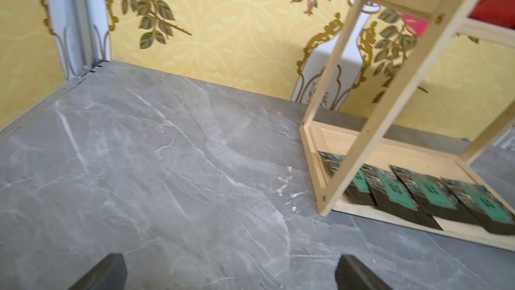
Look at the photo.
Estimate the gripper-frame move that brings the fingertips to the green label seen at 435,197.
28.7 cm right, 11.5 cm down and 17.8 cm forward.
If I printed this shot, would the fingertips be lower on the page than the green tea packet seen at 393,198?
Yes.
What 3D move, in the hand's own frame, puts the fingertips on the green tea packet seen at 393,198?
21.1 cm right, 10.1 cm down and 15.9 cm forward.
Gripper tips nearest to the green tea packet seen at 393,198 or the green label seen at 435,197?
The green tea packet.
